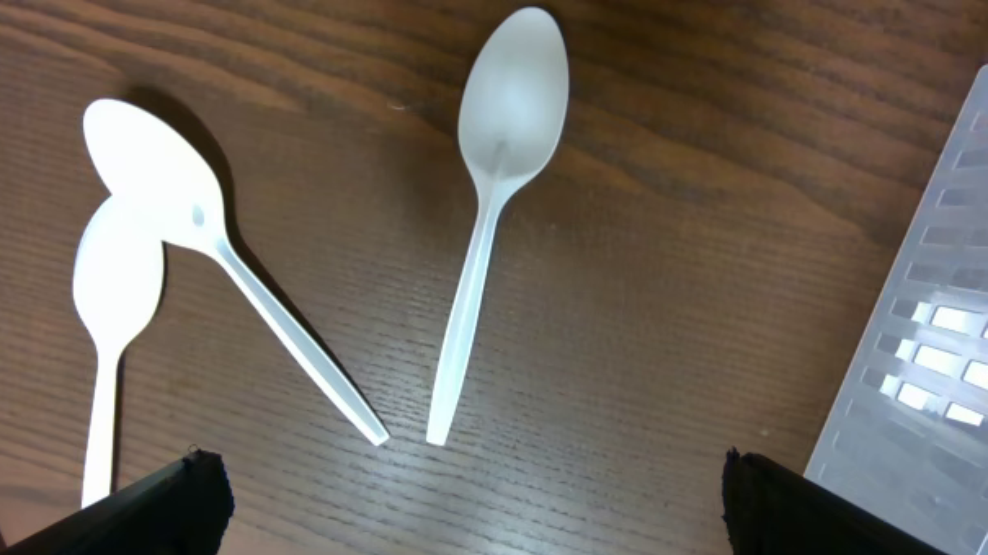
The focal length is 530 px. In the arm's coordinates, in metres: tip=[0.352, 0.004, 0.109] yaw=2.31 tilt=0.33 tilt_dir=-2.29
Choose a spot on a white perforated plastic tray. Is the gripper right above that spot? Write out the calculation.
White perforated plastic tray: pixel (898, 457)
Going straight down, the gripper lands at: (479, 341)
Gap right in the picture: about 0.141 m
Gap up in the picture: about -0.029 m
Picture right, in the arm's axes = (cos(yaw), sin(yaw)) = (cos(2.31), sin(2.31)) = (-0.674, 0.739)
Picture up, in the arm's axes = (-sin(yaw), cos(yaw)) = (-0.739, -0.674)
Move = gap right * picture right + gap up * picture up = 0.141 * (-0.674, 0.739) + (-0.029) * (-0.739, -0.674) = (-0.074, 0.124) m
New position = tip + move = (0.352, 0.004) + (-0.074, 0.124) = (0.278, 0.128) m
Length of the move = sqrt((-0.074)^2 + 0.124^2) = 0.144 m
Lined up (within 0.02 m)? 0.144 >= 0.02, so no
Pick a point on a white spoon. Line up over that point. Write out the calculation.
White spoon: pixel (118, 266)
Going straight down, the gripper lands at: (479, 341)
Gap right in the picture: about -0.148 m
Gap up in the picture: about 0.029 m
Picture right, in the arm's axes = (cos(yaw), sin(yaw)) = (cos(2.31), sin(2.31)) = (-0.674, 0.739)
Picture up, in the arm's axes = (-sin(yaw), cos(yaw)) = (-0.739, -0.674)
Move = gap right * picture right + gap up * picture up = -0.148 * (-0.674, 0.739) + 0.029 * (-0.739, -0.674) = (0.078, -0.129) m
New position = tip + move = (0.352, 0.004) + (0.078, -0.129) = (0.430, -0.125) m
Length of the move = sqrt(0.078^2 + (-0.129)^2) = 0.151 m
Lined up before moving (within 0.02 m)? 0.151 >= 0.02, so no
